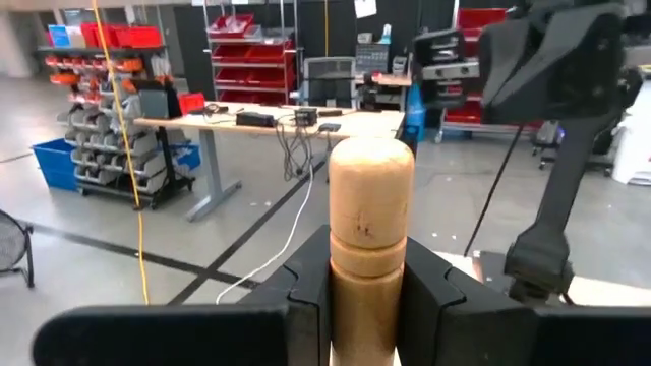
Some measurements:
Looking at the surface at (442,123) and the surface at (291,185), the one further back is the surface at (442,123).
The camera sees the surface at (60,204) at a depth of 279 centimeters.
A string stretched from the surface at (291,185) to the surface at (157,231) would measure 122 centimeters.
